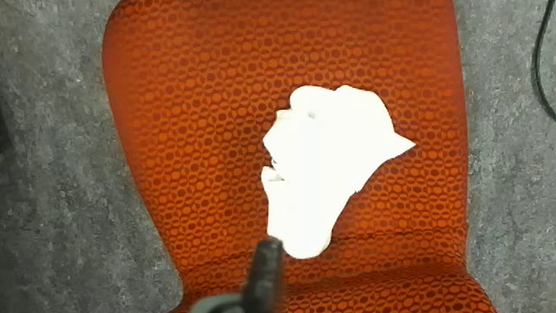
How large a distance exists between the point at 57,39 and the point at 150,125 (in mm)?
701

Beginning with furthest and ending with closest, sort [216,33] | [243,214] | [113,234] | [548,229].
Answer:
1. [113,234]
2. [548,229]
3. [243,214]
4. [216,33]

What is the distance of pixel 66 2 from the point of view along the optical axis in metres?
1.365

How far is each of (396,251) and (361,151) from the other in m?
0.177

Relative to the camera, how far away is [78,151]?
1502mm

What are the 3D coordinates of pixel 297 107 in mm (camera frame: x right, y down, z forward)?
(28, -68, 774)

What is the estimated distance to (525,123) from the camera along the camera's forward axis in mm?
1261

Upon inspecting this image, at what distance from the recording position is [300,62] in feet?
2.554

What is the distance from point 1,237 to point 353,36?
1311mm

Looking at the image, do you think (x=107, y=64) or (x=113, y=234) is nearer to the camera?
(x=107, y=64)

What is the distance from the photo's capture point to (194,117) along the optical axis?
2.697ft

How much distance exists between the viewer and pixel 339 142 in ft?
2.488

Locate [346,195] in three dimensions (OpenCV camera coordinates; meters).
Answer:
(0.097, 0.056, 0.784)

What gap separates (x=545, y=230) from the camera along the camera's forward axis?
1.356 meters

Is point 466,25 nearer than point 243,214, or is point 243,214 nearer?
point 243,214

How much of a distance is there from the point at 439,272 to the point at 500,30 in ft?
2.213

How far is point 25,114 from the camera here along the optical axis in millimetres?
1481

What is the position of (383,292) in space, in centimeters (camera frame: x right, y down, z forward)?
(14.0, 18.1, 72.2)

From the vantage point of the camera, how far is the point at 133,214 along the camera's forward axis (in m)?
1.551

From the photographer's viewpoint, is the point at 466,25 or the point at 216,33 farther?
the point at 466,25

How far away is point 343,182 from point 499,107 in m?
0.654

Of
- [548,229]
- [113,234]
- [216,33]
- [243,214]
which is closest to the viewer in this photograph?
[216,33]

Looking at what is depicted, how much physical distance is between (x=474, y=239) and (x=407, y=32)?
830 mm
